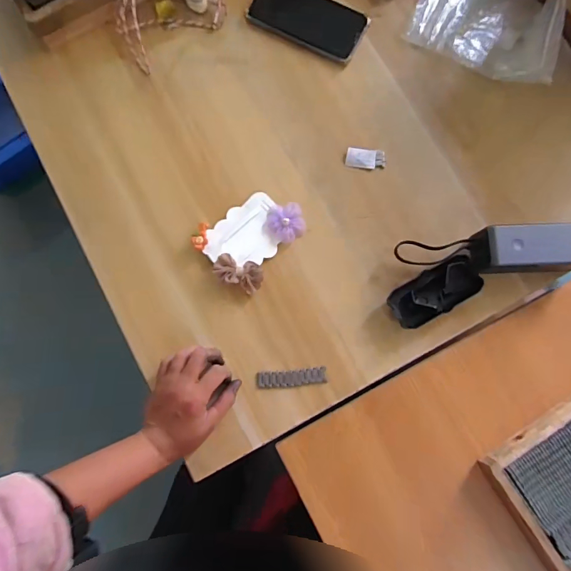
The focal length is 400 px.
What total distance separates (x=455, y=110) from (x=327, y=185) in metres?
0.194

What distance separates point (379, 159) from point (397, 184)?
0.040m

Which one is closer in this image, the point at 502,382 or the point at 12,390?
the point at 502,382

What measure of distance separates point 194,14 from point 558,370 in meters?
0.657

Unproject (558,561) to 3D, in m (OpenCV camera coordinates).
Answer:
(0.295, 0.299, 0.436)

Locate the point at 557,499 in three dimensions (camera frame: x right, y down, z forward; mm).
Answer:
(301, 236, 446)

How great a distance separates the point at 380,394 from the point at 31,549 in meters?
0.361

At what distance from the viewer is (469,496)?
45.8 centimetres

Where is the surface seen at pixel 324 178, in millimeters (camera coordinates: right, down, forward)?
(50, -138, 517)

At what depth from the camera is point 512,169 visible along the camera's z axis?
0.513 m

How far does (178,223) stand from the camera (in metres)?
0.508

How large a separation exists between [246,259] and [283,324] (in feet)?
0.300

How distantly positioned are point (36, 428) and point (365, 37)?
1.386 metres

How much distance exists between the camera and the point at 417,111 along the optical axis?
52.9 cm

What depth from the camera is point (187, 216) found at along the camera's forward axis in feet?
1.670

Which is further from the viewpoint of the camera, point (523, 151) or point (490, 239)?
point (523, 151)

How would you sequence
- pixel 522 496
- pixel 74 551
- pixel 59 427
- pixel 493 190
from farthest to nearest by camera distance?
pixel 59 427 → pixel 493 190 → pixel 522 496 → pixel 74 551

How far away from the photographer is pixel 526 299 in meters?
0.501

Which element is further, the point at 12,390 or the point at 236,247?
the point at 12,390

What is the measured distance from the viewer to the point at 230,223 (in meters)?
0.502

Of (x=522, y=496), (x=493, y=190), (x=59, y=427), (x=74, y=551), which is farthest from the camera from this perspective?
(x=59, y=427)

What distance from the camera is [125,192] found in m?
0.507

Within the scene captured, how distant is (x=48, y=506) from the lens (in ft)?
1.071
